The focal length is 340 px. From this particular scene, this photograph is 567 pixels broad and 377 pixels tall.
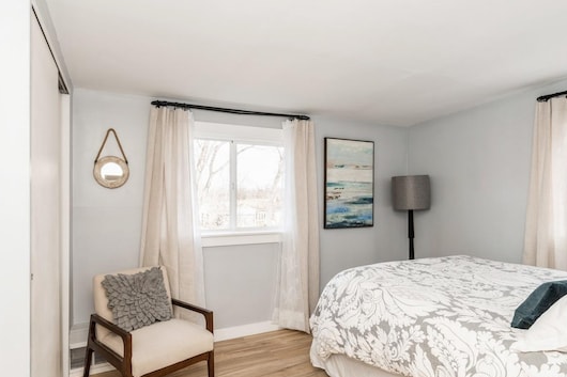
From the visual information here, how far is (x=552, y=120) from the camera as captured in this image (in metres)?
2.83

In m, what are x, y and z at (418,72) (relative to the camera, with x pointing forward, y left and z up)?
(2.66, -1.06, 0.92)

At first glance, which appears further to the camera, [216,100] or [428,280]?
[216,100]

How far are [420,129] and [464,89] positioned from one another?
1.33m

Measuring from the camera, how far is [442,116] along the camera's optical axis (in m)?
4.02

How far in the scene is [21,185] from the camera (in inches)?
50.6

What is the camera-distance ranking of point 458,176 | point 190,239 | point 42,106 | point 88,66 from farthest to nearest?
point 458,176, point 190,239, point 88,66, point 42,106

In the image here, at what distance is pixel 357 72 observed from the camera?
2.65m

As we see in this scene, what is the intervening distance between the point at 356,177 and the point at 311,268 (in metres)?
1.26

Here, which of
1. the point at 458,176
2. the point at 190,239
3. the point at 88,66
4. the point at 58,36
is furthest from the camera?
the point at 458,176

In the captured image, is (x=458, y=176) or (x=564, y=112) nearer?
(x=564, y=112)

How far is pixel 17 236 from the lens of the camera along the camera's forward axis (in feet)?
4.19

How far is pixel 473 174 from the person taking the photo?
365 cm

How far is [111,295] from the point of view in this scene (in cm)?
255

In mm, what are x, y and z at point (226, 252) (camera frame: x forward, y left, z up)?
(3517, 596, -671)

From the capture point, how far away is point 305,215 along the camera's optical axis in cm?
371

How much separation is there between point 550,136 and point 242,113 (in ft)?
9.25

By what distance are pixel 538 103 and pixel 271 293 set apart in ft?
10.3

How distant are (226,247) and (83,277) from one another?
4.23 ft

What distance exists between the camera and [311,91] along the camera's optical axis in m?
3.11

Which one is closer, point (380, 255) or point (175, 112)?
point (175, 112)

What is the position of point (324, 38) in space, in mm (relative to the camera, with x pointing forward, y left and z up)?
(2109, -257, 930)

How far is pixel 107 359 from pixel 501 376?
7.72 feet
